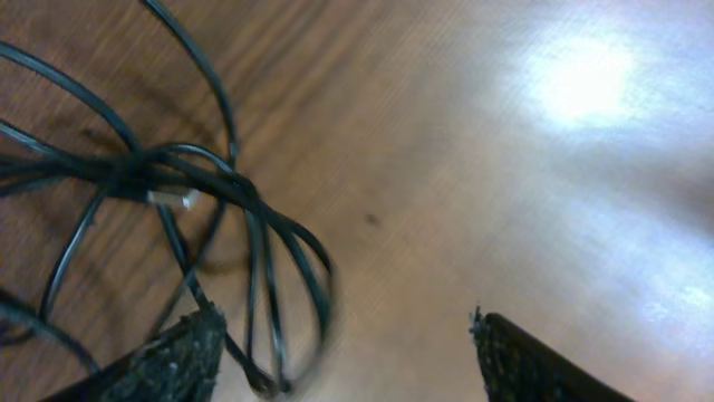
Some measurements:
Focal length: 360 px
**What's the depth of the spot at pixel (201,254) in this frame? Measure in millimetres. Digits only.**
154

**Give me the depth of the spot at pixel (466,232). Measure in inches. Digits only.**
6.8

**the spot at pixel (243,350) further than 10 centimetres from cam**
Yes.

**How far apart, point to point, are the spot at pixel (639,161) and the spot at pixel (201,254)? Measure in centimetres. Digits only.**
21.6

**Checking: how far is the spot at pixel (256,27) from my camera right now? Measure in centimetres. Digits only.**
14.5

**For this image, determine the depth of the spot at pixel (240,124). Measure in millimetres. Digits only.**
149

